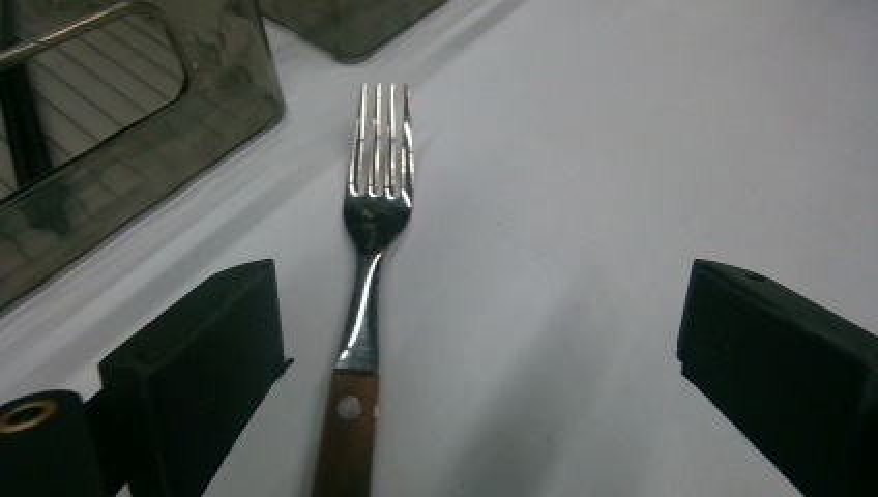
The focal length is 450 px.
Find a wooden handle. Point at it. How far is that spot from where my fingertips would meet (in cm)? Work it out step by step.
Where the fingertips would meet: at (477, 278), depth ≈ 11.4 cm
Wooden handle: at (342, 477), depth ≈ 11.4 cm
Forward = object depth - fingertip depth = 11.4 - 11.4 = 0.0 cm
Right of the fingertips ≈ -3.4 cm
Down from the fingertips ≈ 5.1 cm
Total distance = √(forward² + right² + down²) = √(0.0² + (-3.4)² + 5.1²) = 6.1 cm
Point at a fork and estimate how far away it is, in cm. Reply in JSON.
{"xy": [379, 191], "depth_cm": 16.8}
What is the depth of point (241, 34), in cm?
14.6
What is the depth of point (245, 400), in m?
0.077
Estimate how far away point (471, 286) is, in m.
0.149
